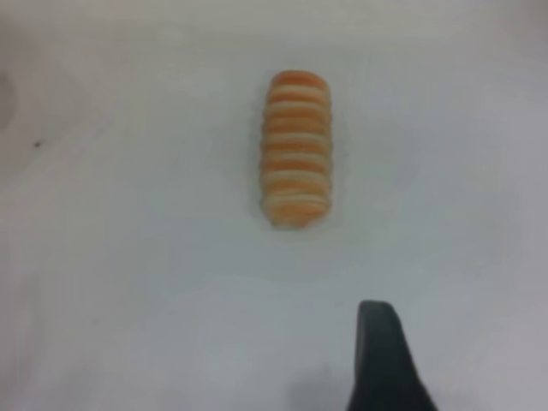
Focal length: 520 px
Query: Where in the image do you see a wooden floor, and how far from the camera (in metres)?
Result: no wooden floor in this image
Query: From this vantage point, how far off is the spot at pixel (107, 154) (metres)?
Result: 0.474
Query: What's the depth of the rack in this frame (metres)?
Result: not in this picture
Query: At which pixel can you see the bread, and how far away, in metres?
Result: (294, 147), 0.439 m
